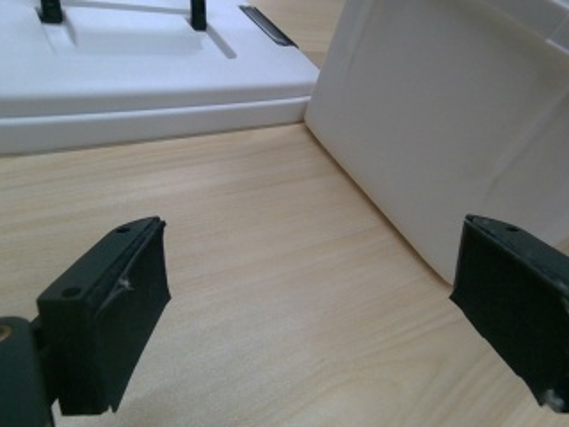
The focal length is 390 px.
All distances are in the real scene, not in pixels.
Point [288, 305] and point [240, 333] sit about 1.1 inches from each other.
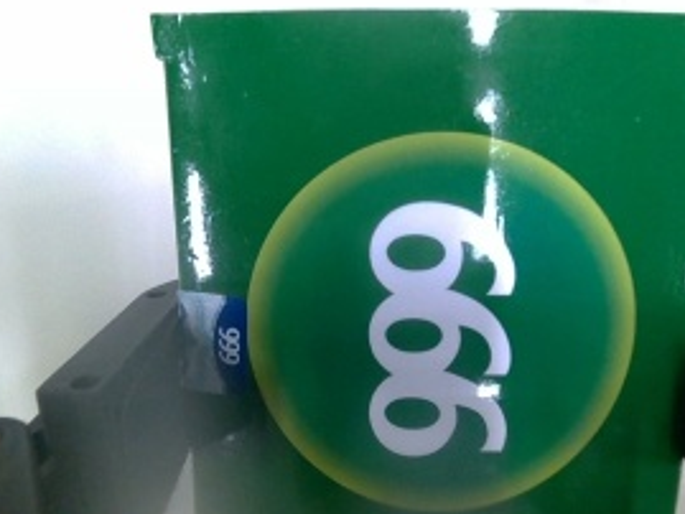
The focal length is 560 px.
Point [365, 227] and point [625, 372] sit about 1.7 inches from each other.
